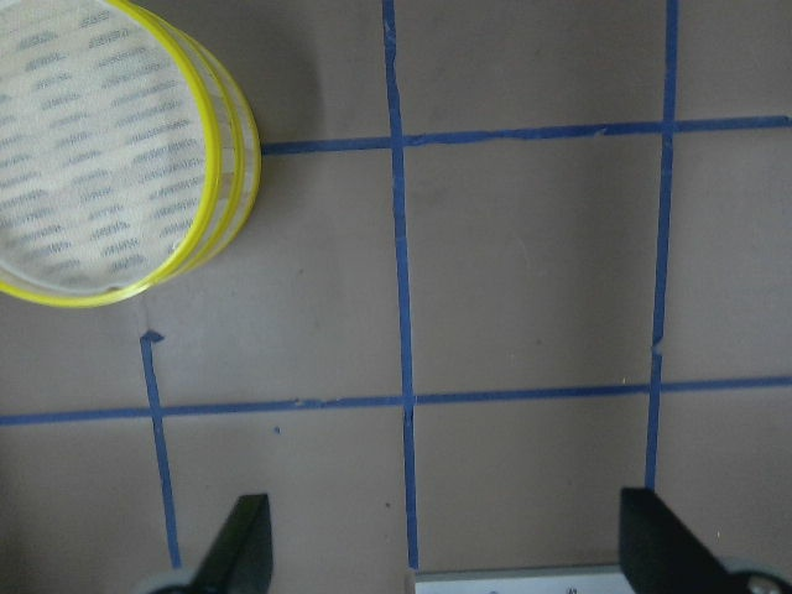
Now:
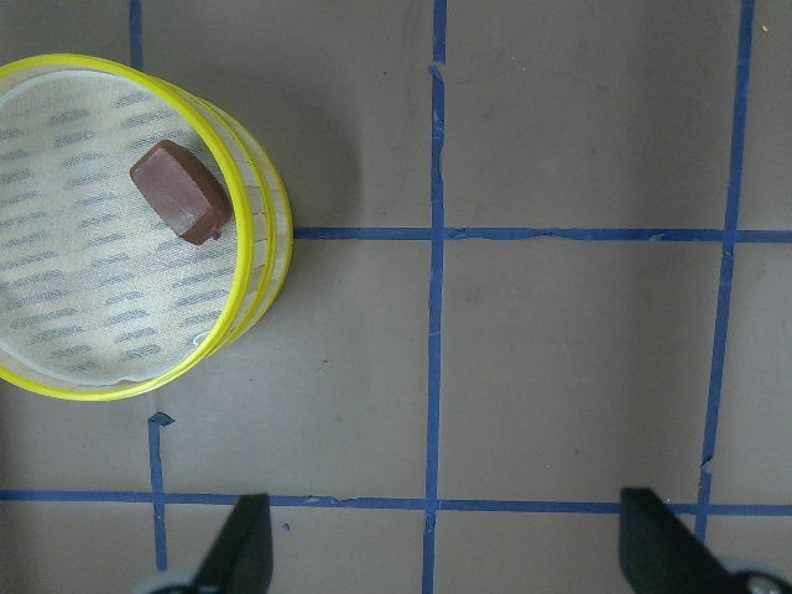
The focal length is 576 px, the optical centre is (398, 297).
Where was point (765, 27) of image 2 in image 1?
out of view
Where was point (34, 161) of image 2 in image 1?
[9, 86]
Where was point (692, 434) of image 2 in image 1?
[643, 317]
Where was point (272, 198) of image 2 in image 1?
[237, 112]
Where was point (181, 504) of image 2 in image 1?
[178, 416]
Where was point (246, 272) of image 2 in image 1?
[216, 176]
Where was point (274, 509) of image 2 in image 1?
[264, 413]
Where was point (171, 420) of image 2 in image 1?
[161, 336]
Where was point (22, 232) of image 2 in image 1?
[5, 154]
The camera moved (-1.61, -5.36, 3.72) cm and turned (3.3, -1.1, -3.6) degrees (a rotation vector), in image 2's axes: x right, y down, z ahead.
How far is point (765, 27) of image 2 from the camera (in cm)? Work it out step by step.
In image 1: out of view, so can't triangulate
Depth by eye ≈ 44.0 cm
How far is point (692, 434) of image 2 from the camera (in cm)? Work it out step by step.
In image 1: (643, 317)
Lens distortion: small
Without the rotation = (643, 317) rotated by (-3.3, 1.1, 3.6) degrees = (654, 367)
Shift in y = 367 - 434 = -67 px
Pixels from centre = 367 - 297 = 70 px
Depth = (focal length × move down - pixels from centre × move ahead) / shift = (576 × (-5.36) - 70 × 3.72) / (-67) = (-3087.36 - 260.4) / (-67) = -3347.76 / (-67) = 50.0 cm
